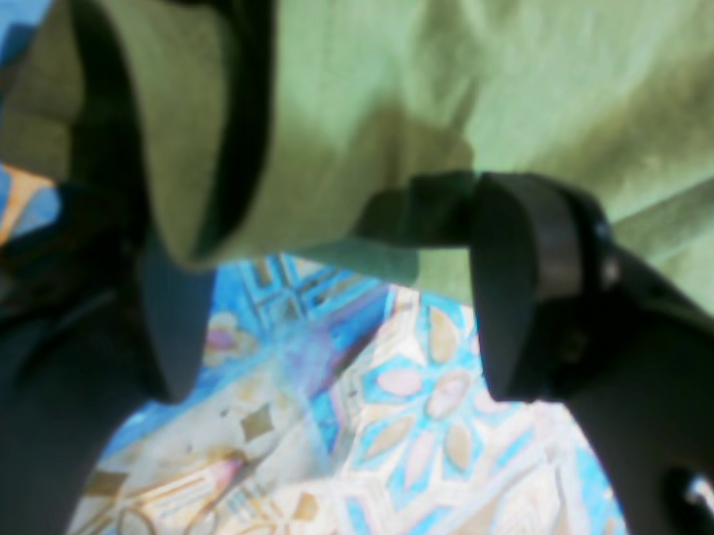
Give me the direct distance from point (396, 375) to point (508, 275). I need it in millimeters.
Close to 70 mm.
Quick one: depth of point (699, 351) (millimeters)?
Somewhere near 66 mm.
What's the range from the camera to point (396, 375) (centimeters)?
Depth: 15.1 cm.
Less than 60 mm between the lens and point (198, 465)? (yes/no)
No.
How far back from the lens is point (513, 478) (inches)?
Maybe 7.4 in.
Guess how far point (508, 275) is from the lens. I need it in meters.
Depth: 0.089 m.
